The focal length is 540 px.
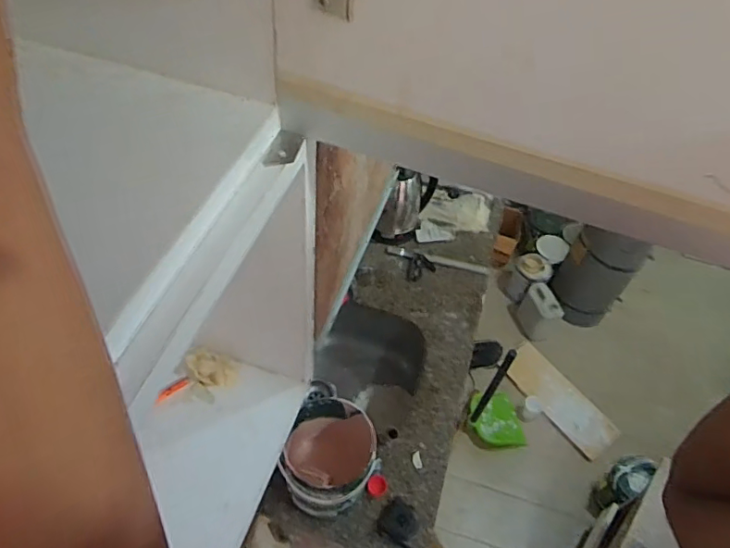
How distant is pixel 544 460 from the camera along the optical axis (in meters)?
2.190

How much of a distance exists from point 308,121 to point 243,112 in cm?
4.2

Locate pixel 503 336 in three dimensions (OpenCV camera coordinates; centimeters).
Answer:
(71.8, 32.3, 278.3)

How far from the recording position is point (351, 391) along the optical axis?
1.582m

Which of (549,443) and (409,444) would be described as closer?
(409,444)

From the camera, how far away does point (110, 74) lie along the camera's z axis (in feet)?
1.146

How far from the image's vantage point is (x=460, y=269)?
161.6 centimetres

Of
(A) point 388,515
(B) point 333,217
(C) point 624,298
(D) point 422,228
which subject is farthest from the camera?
(C) point 624,298

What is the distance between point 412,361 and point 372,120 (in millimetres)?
1322

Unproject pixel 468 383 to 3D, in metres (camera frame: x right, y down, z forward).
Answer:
(0.455, 0.481, 2.361)

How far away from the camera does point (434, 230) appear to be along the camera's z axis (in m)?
1.695

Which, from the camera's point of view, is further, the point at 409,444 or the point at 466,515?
the point at 466,515

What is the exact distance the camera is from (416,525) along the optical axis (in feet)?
3.646

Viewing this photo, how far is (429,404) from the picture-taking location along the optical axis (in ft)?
4.244

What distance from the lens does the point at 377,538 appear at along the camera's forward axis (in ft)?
3.545

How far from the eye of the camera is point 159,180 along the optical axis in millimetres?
303

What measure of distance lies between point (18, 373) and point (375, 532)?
3.566 ft

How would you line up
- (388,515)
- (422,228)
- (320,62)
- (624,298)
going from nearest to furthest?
(320,62) → (388,515) → (422,228) → (624,298)

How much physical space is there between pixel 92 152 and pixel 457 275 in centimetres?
136.9

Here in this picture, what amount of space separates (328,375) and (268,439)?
3.288ft

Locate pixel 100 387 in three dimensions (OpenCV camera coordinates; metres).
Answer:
(-0.075, 0.032, 0.153)

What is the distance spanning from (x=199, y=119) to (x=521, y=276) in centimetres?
254.3

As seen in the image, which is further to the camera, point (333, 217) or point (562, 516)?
point (562, 516)
